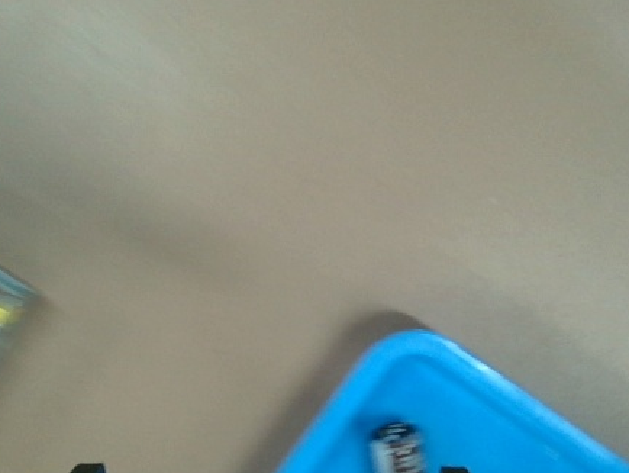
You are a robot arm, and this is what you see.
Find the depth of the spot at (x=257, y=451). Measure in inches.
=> 14.3
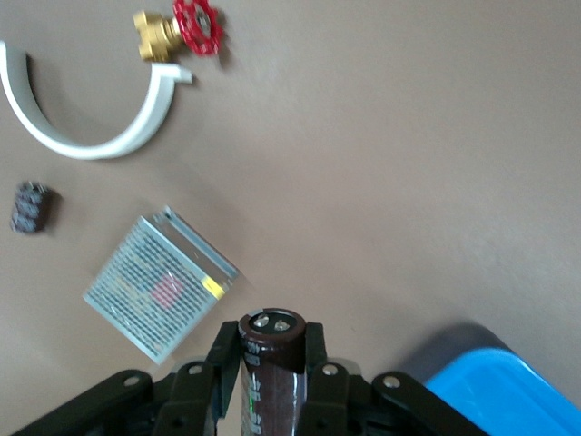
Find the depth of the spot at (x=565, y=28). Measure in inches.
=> 10.5
